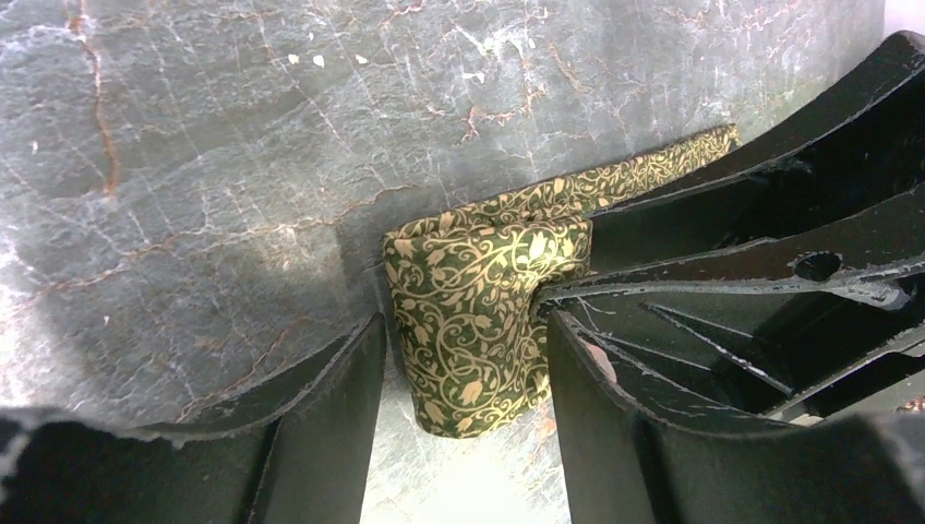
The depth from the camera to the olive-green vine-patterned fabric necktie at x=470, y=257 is 13 cm.
